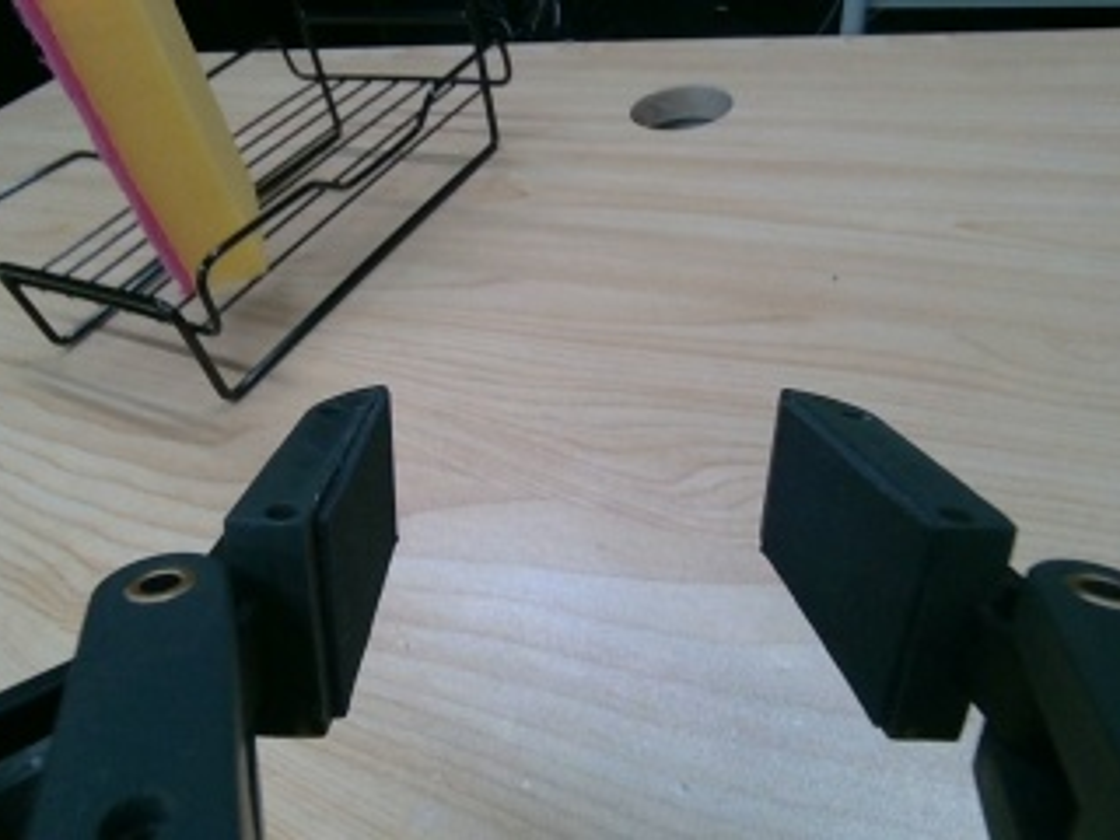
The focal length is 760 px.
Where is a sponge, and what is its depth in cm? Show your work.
Position in the image: (117, 43)
Opposite edges: (99, 147), (209, 84)
Size in the image = sqrt((209 - 99)^2 + (147 - 84)^2) = 127 px
Actual size ≈ 3.8 cm
Depth = focal length * actual size / size in the image = 760 * 3.8 / 127 = 22.7 cm
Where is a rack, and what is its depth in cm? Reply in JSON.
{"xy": [334, 145], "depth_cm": 42.4}
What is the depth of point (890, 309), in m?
0.245
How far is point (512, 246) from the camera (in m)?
0.314
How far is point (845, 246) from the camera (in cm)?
27.4
